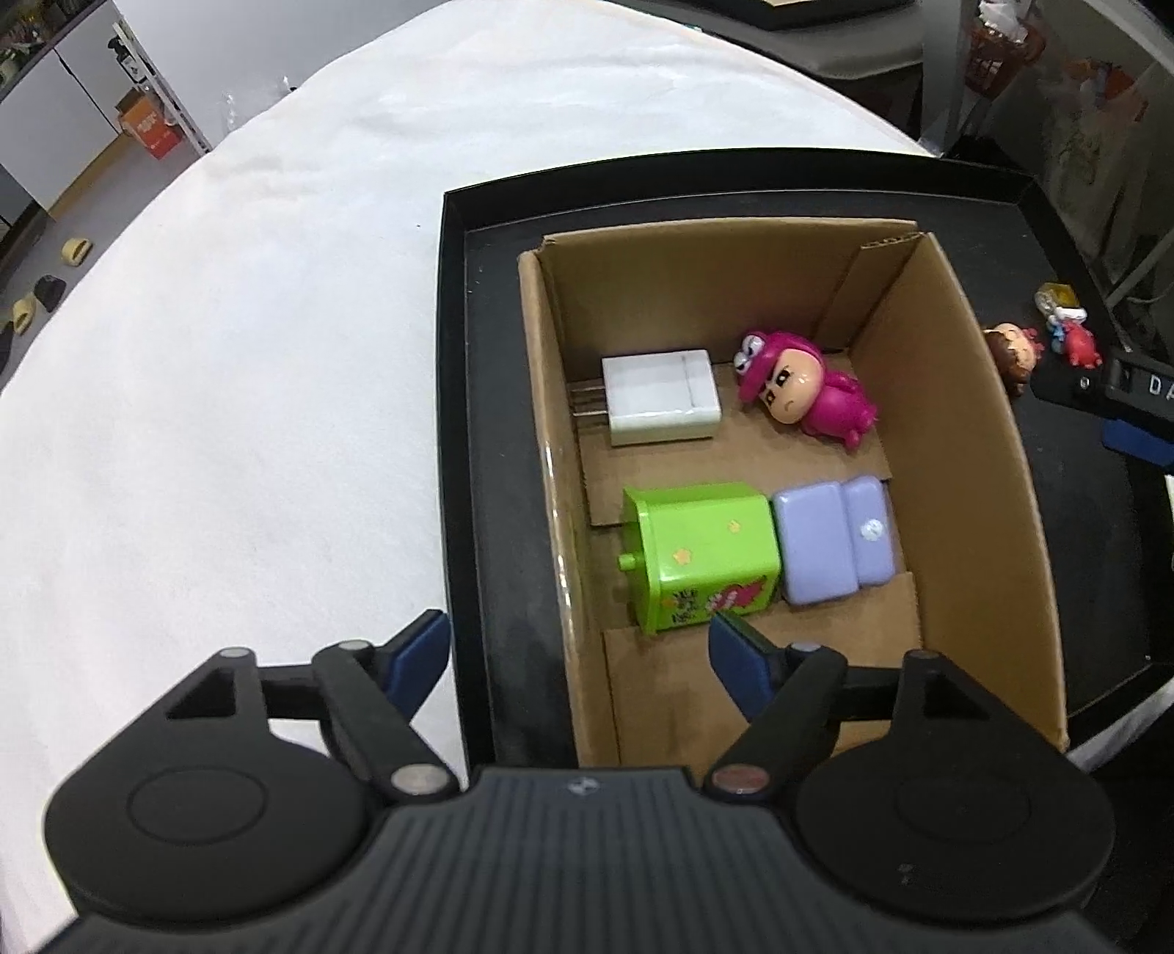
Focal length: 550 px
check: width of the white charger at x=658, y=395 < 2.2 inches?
yes
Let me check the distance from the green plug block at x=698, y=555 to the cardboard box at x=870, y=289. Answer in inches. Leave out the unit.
5.0
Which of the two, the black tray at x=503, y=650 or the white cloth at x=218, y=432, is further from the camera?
white cloth
